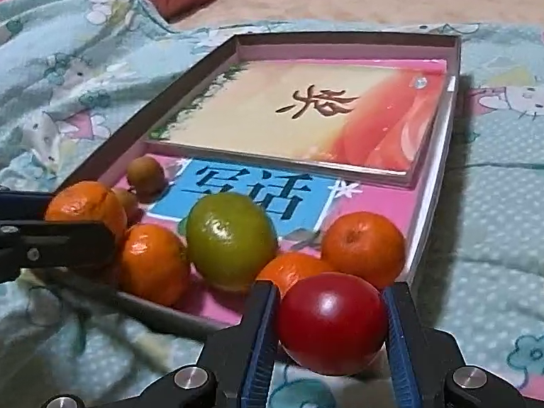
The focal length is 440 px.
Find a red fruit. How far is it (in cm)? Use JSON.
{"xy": [329, 318], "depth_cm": 10.5}
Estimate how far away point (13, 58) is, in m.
0.406
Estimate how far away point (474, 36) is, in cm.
41.0
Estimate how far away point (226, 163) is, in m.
0.292
